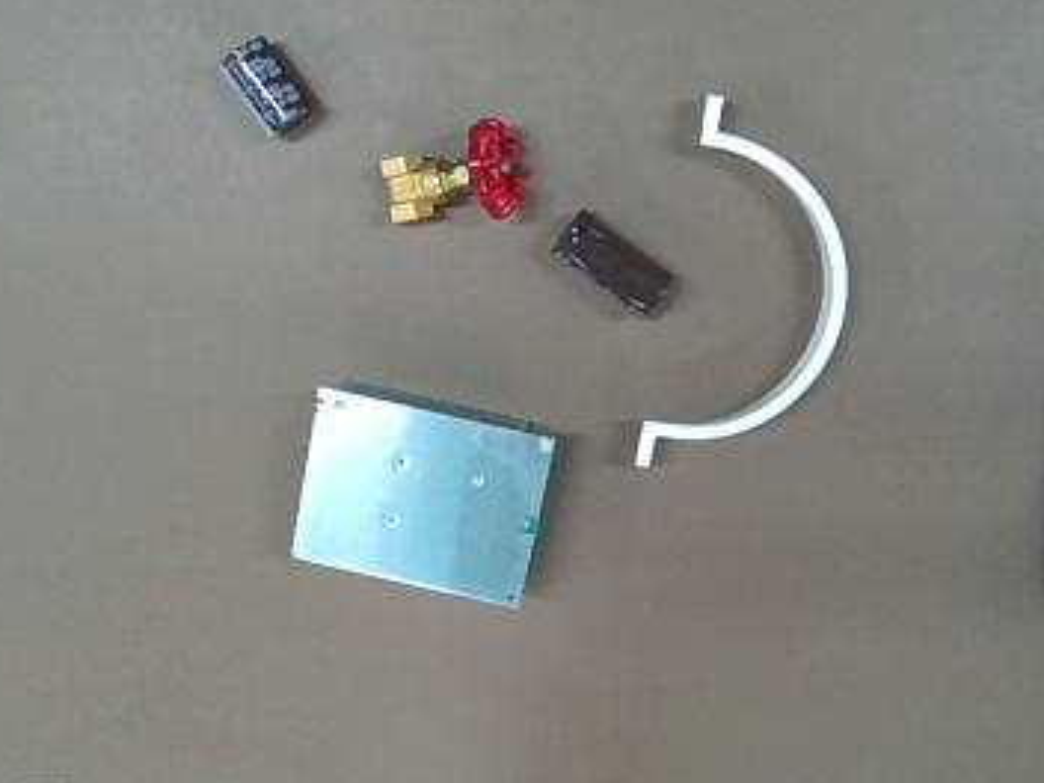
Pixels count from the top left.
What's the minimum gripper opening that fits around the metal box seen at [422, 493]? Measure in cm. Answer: 13.0
